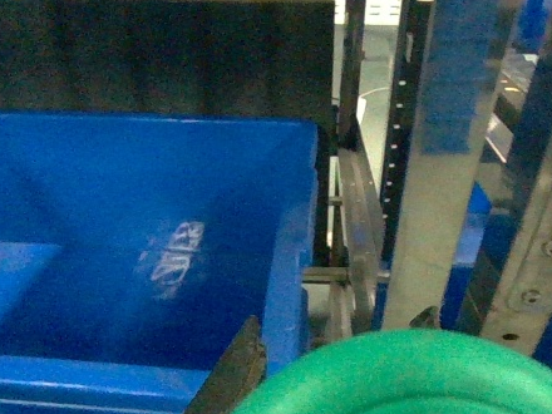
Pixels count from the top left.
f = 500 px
which of point <413, 188> and point <201, 271> does the camera see from farther away
Point <201, 271>.
distance camera point <514, 228>
31.7 cm.
Which lies at a shorter distance from the camera: point <169, 128> or point <530, 157>?
Point <530, 157>.
Kindly provide the distance between point <530, 157> and point <169, 128>.
34.4 cm.
Less than 20 cm from the camera: is that where point <318, 31> is? Return a boolean.
False
